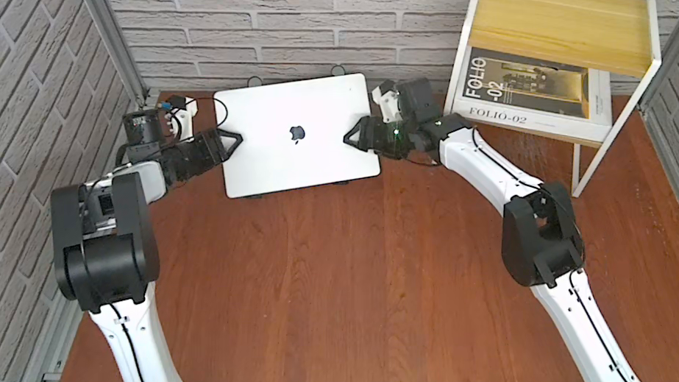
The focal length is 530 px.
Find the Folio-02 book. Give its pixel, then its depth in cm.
(496, 87), 96.6 cm
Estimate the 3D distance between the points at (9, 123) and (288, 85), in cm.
47.5
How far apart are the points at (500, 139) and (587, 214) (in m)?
0.23
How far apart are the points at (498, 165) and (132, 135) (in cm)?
57.1
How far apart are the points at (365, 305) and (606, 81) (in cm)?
59.4
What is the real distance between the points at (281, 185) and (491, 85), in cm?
45.1
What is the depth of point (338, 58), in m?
1.19
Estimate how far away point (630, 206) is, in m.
1.04
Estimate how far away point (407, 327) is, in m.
0.90
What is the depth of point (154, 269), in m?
0.60
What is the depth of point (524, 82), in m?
0.98
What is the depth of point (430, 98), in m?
0.92
